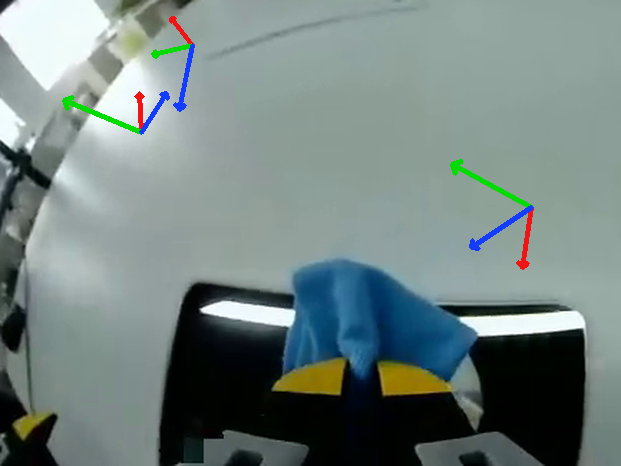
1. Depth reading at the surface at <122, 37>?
2.641 meters
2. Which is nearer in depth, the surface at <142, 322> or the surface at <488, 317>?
The surface at <488, 317>
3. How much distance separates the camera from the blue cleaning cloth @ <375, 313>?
0.118 meters
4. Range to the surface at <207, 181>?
0.233 meters
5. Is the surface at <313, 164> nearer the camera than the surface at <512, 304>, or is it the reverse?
The surface at <512, 304>
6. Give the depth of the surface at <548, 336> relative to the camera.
0.098 meters
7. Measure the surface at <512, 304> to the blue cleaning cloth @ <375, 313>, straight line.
0.064 meters
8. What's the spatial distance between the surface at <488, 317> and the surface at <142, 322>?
0.225 meters
